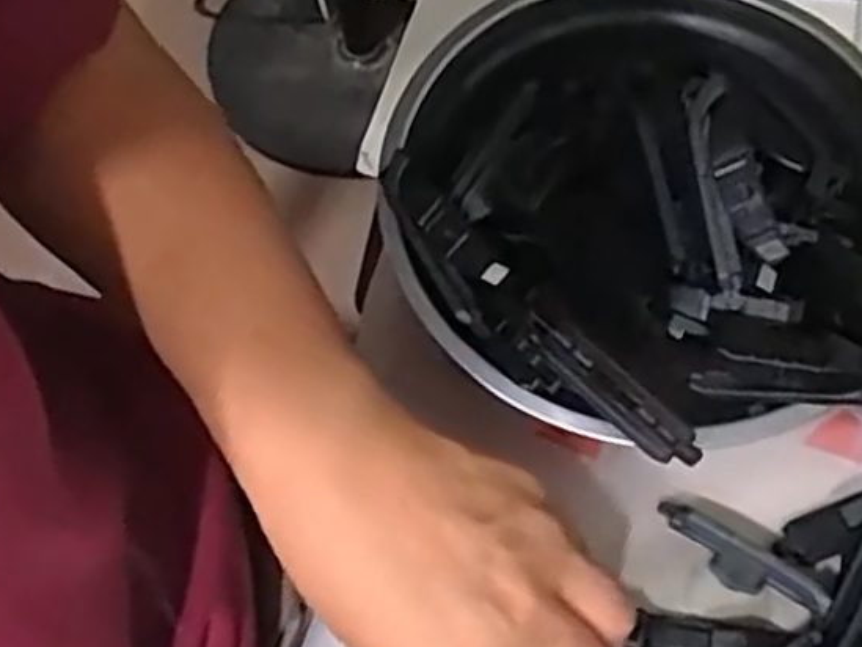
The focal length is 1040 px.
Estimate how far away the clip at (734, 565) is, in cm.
38.0
